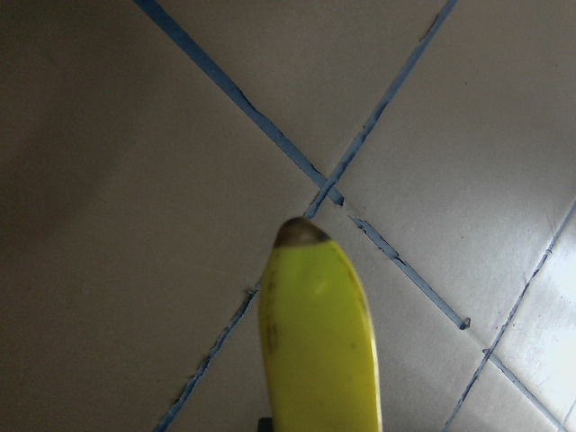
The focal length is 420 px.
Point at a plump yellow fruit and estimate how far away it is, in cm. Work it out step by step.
Pixel: (317, 332)
Edges: (260, 335), (371, 320)
Span in pixels = √((371 − 260)² + (335 − 320)²) = 112 px
Physical span ≈ 3.4 cm
Distance = focal length × physical span / span in pixels = 420 × 3.4 / 112 = 12.8 cm
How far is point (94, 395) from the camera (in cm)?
29.3
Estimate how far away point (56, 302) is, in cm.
26.6
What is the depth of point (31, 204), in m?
0.246
